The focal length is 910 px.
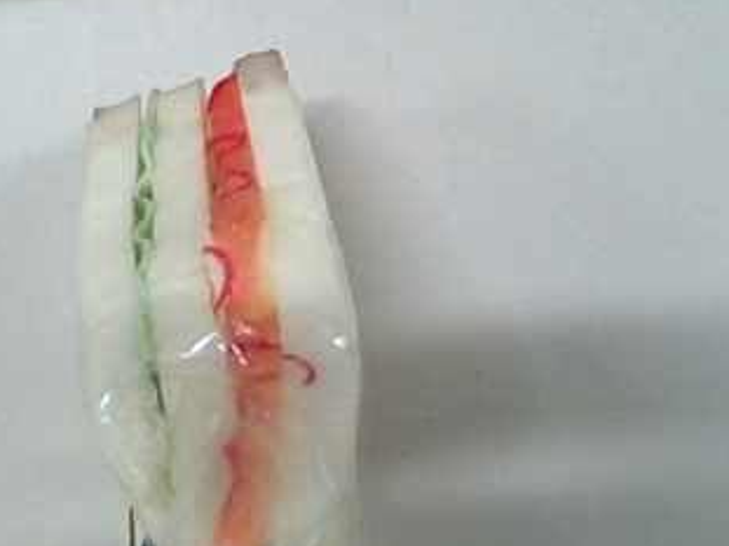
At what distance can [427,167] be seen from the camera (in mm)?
252

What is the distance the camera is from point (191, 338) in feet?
0.473

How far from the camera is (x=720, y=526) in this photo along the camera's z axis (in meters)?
0.266

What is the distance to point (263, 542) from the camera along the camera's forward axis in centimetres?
13.3

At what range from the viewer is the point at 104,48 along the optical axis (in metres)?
0.244

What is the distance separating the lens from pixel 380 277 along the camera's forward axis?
0.254 meters

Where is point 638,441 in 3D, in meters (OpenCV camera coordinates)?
(0.077, 0.048, 0.262)

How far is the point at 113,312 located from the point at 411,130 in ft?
0.408

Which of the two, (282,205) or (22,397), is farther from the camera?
(22,397)

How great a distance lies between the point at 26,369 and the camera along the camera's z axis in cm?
25.1

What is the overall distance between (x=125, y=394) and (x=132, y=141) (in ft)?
0.178

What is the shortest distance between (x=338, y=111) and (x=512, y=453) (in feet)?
0.353

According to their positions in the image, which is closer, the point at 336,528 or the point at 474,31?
the point at 336,528

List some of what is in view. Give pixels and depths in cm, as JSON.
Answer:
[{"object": "tray", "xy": [662, 303], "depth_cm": 25.9}, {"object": "wrapped sandwich", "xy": [219, 326], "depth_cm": 14.5}]

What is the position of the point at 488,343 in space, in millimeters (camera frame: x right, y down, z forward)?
(34, 20, 257)

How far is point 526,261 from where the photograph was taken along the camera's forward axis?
256mm

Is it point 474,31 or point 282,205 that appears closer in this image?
point 282,205

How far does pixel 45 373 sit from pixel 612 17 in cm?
18.5
